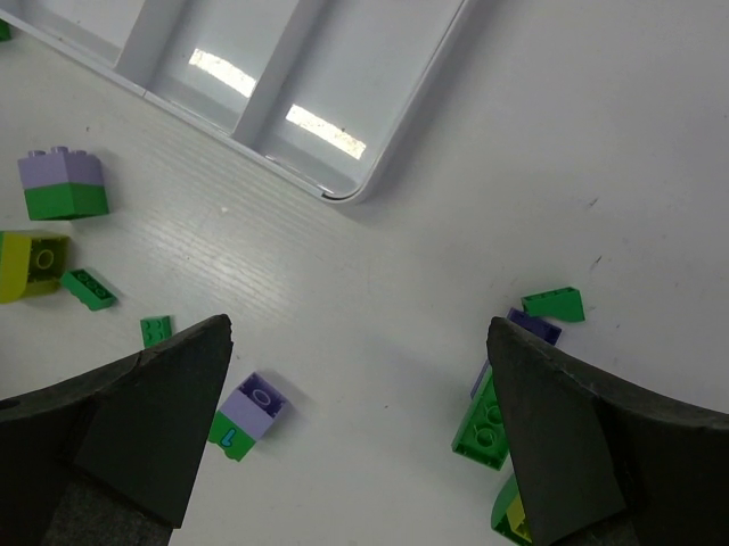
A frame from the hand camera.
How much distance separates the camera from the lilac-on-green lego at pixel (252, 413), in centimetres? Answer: 27.8 centimetres.
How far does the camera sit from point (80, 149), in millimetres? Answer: 301 millimetres.
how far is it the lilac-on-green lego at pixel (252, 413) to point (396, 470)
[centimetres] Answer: 10.6 centimetres.
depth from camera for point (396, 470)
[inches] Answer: 12.0 inches.
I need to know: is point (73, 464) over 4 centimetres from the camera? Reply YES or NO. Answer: YES.
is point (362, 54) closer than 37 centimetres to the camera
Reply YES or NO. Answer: YES.
